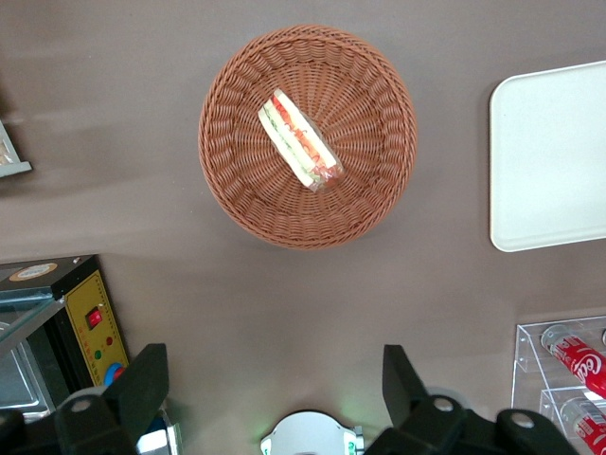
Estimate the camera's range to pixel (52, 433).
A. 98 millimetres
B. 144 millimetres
A
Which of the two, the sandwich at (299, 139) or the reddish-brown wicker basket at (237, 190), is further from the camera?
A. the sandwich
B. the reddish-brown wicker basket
B
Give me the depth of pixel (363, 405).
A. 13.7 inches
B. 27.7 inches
B
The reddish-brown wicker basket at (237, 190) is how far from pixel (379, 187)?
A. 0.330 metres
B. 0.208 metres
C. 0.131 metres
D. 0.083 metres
B
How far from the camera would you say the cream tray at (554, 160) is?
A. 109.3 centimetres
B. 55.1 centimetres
B
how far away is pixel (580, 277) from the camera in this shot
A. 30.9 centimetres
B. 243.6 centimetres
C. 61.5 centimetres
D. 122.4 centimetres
C
